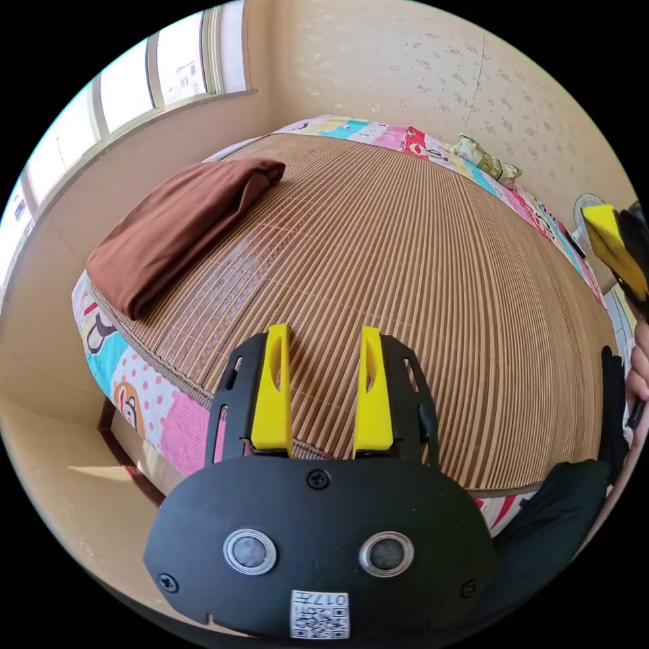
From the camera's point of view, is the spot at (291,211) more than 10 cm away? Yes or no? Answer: Yes.
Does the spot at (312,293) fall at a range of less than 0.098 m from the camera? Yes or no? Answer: No.
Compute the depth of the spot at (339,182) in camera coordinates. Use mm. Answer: Around 335 mm.
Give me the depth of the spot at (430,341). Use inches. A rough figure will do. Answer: Around 7 in.
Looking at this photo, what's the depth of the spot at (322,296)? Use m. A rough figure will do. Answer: Around 0.21 m.
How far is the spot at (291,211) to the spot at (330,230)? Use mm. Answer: Around 82 mm.
